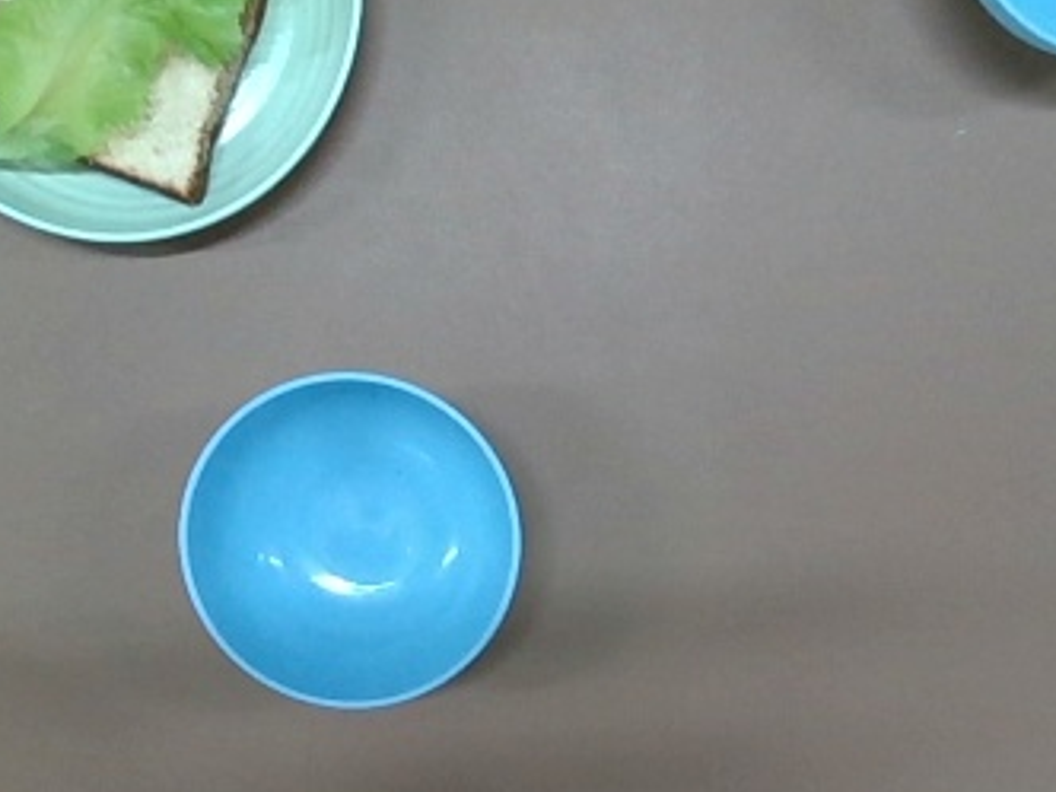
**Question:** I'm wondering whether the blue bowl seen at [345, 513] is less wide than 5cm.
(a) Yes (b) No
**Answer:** b

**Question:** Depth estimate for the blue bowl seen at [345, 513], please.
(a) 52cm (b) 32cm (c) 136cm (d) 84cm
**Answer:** a

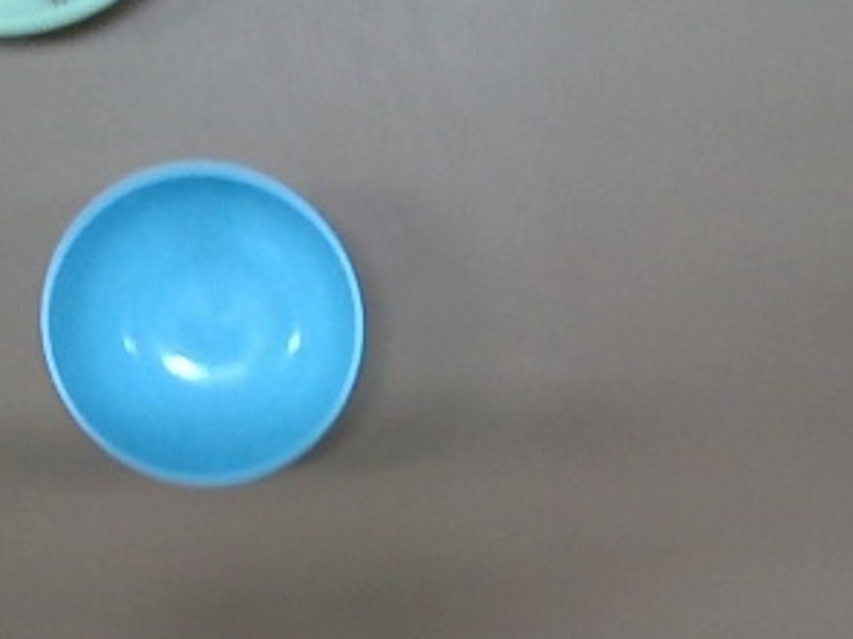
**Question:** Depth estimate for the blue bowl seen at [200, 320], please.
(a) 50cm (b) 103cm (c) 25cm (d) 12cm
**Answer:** a

